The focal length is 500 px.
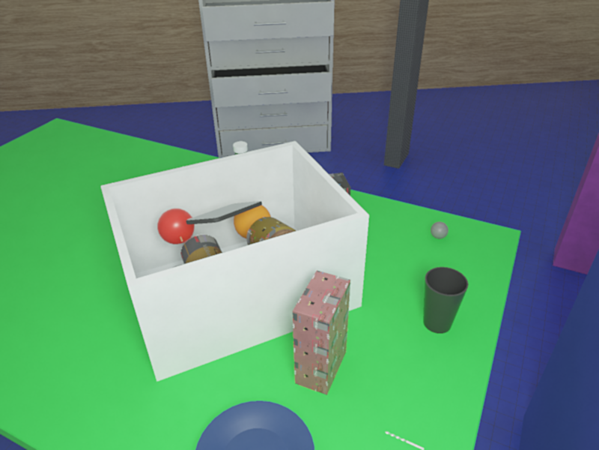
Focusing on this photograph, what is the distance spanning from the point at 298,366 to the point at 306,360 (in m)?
0.027

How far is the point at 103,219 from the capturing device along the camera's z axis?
48.16 inches

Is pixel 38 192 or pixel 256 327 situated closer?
pixel 256 327

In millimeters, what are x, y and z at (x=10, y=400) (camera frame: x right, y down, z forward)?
(-475, 289, 821)

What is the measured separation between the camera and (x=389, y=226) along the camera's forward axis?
118.2 cm

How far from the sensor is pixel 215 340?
2.801ft

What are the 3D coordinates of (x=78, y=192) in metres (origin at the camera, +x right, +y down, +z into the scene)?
(-0.585, -0.086, 1.322)

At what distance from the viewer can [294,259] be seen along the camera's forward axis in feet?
2.716

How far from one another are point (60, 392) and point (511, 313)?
1551 millimetres

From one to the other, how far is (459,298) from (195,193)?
1.790ft

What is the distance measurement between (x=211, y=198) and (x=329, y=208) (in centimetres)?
25.3

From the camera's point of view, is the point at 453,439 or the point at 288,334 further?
the point at 288,334

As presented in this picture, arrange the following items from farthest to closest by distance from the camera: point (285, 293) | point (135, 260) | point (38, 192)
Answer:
point (38, 192), point (135, 260), point (285, 293)

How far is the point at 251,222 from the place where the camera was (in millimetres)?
981

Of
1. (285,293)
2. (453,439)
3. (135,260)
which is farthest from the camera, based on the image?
(135,260)

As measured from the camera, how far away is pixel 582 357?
0.981m

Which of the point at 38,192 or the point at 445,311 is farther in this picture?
the point at 38,192

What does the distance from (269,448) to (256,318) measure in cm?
21.2

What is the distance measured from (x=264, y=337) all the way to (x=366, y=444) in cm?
25.8

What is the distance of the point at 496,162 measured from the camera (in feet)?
8.925

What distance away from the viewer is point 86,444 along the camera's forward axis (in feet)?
2.488

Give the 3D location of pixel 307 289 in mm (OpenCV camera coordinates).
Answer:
(12, 98, 767)

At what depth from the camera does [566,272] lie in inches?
79.20
